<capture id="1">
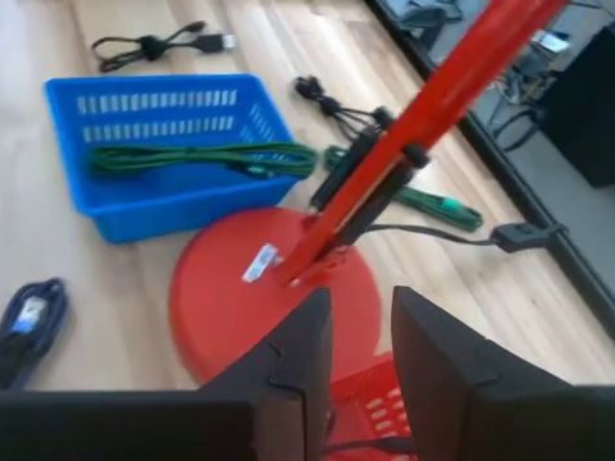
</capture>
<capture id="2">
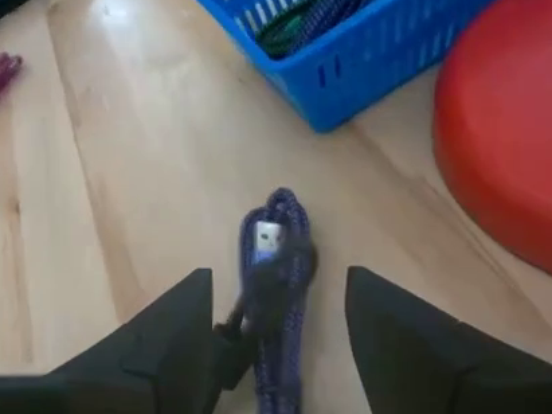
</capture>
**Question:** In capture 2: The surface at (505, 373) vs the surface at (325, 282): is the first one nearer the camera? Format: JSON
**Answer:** {"estimate": true}

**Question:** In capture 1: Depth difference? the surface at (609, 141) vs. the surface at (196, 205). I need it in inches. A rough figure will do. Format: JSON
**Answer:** {"estimate_in": 70}

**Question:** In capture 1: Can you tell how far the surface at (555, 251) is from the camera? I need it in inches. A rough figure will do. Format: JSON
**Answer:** {"estimate_in": 17}

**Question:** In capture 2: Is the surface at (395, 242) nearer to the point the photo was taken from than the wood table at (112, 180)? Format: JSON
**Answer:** {"estimate": true}

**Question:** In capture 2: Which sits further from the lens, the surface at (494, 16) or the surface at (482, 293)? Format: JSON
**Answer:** {"estimate": "surface at (494, 16)"}

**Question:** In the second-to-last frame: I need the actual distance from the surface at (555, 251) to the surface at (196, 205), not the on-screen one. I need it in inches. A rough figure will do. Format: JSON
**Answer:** {"estimate_in": 15}

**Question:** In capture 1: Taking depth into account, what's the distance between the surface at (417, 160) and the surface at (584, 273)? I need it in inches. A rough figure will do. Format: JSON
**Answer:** {"estimate_in": 14}

